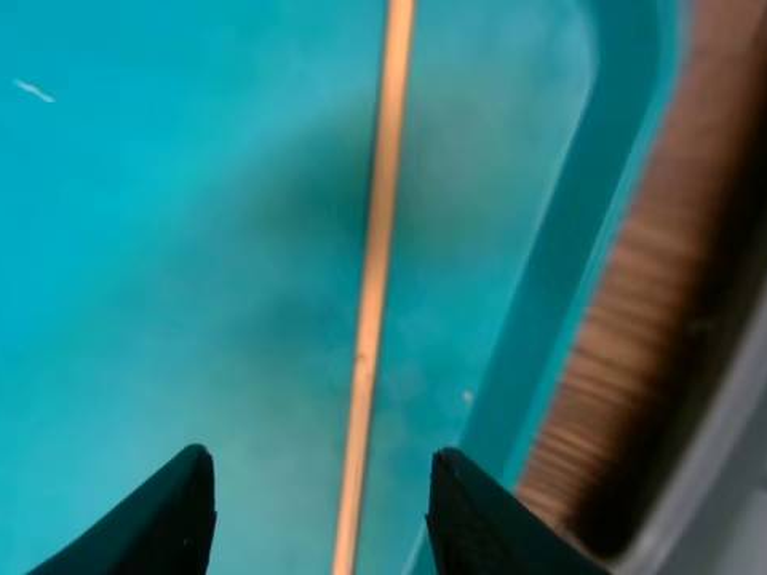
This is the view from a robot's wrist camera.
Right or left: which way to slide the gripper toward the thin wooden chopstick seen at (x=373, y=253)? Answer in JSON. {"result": "right"}
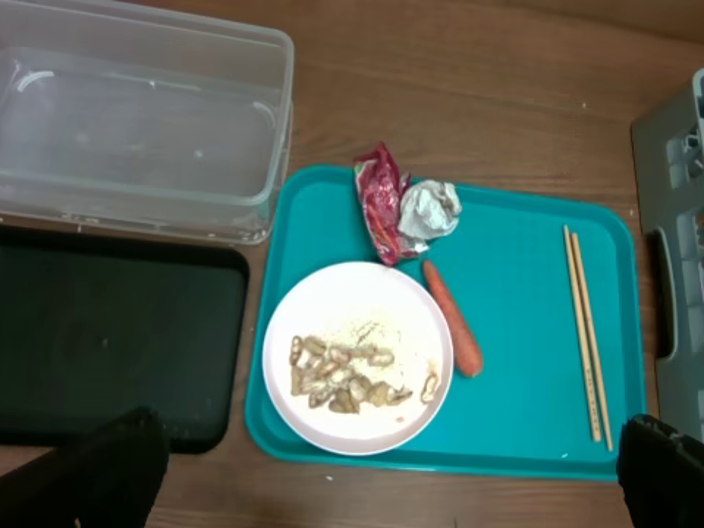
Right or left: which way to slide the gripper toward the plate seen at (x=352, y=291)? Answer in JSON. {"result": "left"}
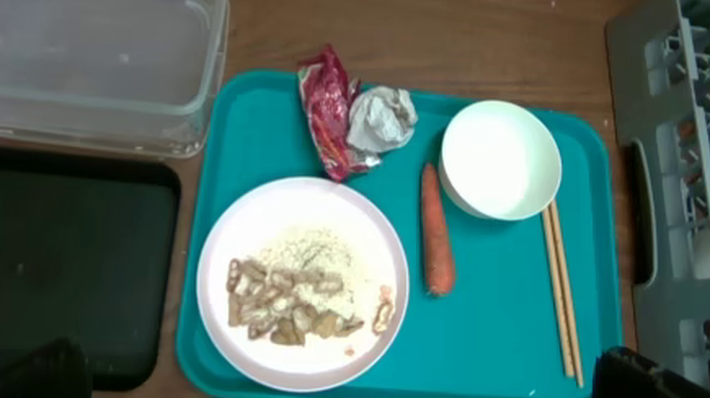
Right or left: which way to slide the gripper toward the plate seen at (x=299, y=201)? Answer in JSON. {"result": "left"}
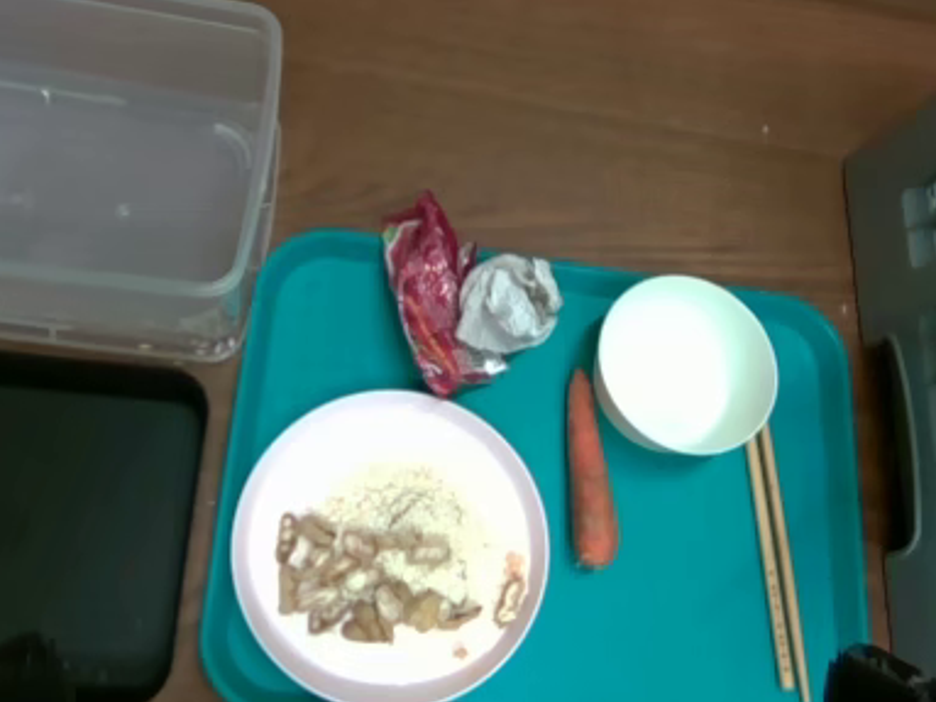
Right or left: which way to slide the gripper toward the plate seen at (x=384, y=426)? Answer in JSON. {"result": "left"}
